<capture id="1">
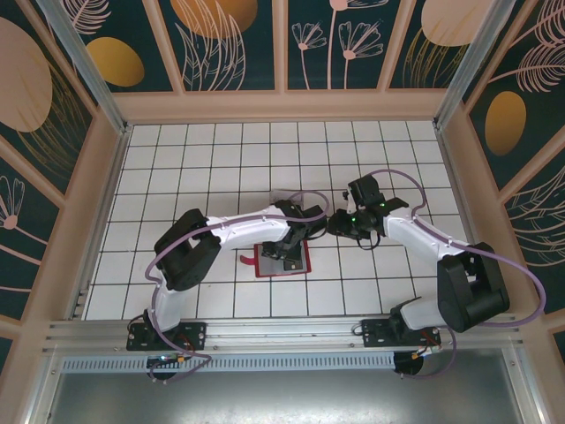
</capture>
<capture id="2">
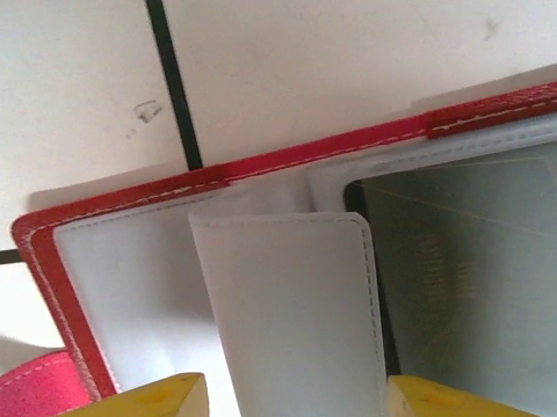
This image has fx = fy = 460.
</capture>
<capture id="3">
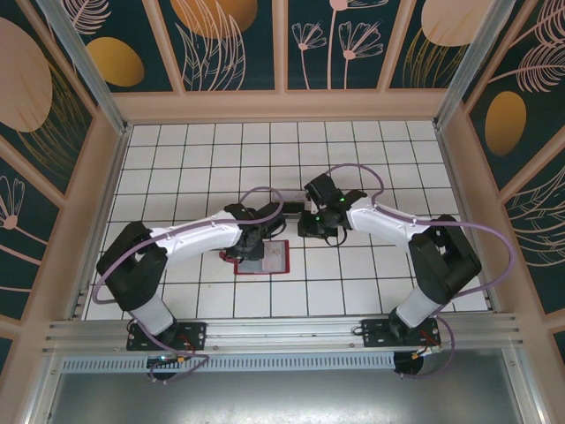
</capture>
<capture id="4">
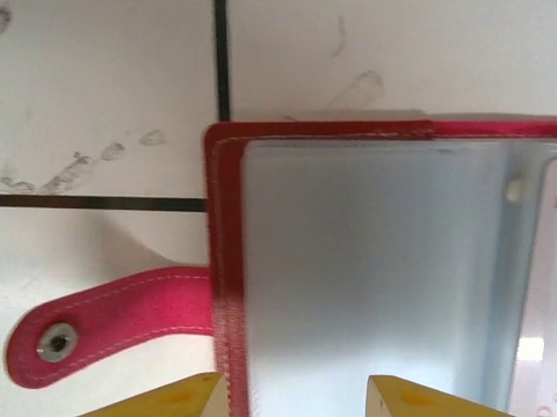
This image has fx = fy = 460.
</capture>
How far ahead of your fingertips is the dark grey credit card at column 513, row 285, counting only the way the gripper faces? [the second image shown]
Approx. 0.008 m.

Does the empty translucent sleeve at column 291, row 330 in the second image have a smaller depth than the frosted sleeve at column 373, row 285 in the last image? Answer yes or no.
Yes.

